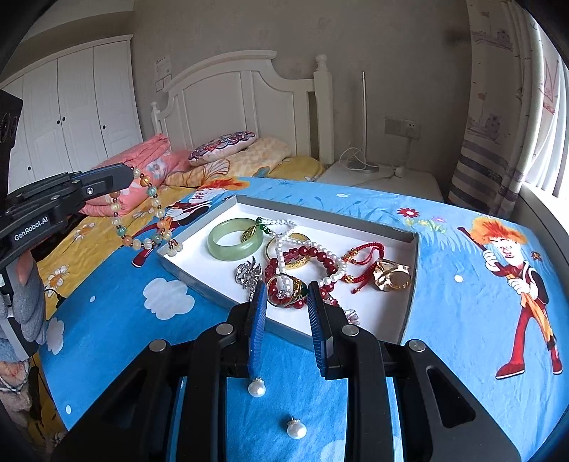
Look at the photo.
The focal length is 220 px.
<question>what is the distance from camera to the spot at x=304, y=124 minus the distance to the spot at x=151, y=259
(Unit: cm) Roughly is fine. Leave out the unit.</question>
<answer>73</answer>
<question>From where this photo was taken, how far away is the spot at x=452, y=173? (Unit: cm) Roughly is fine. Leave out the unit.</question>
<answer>82</answer>
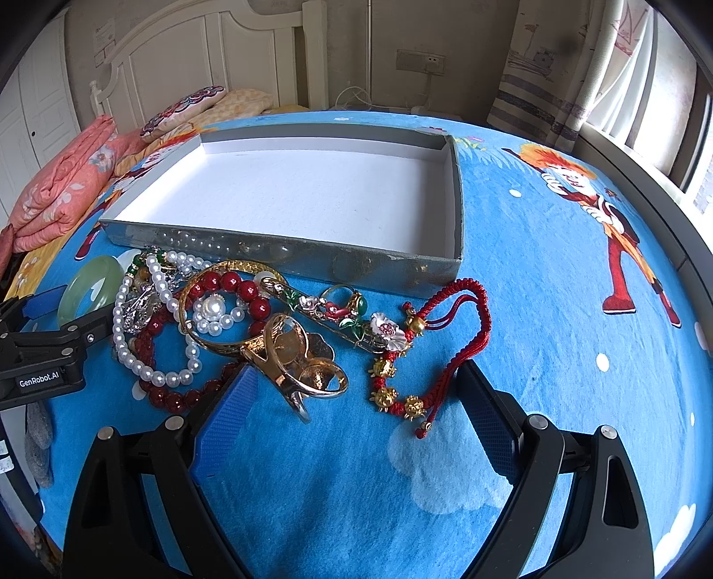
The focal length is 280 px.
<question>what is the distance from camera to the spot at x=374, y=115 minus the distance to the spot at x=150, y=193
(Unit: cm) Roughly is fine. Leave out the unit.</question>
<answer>13</answer>
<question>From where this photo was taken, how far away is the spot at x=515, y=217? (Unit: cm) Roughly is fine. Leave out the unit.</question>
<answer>19</answer>
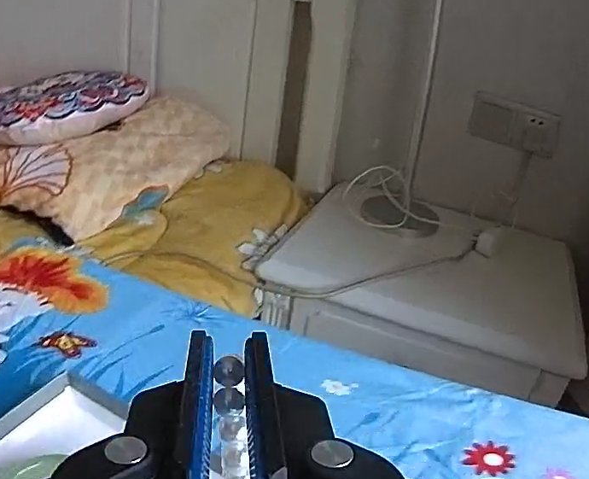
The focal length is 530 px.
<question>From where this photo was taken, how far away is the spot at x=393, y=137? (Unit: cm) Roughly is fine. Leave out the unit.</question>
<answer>104</answer>
